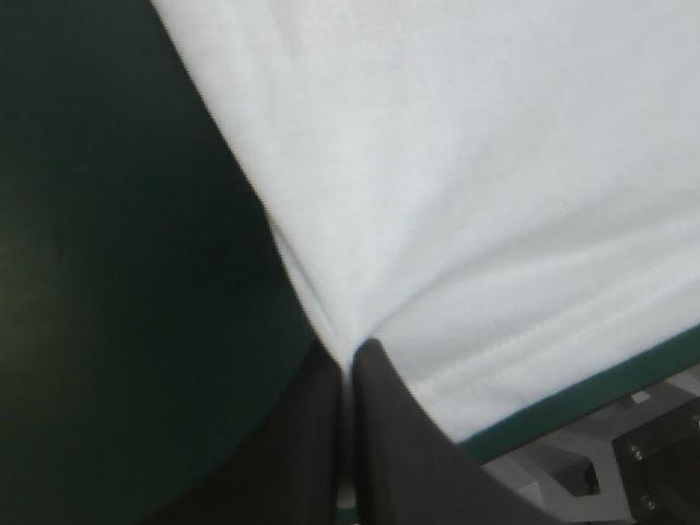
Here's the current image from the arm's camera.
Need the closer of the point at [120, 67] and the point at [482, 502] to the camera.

the point at [482, 502]

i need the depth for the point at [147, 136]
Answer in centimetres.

around 20.6 cm

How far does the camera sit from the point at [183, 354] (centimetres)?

around 22.1 cm

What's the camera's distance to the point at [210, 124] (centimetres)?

around 20.9 cm

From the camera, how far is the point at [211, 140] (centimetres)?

around 21.0 cm

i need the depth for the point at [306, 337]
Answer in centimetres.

around 23.1 cm

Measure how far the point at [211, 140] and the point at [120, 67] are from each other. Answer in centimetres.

around 4.1 cm

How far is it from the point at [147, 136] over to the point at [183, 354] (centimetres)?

around 8.8 cm

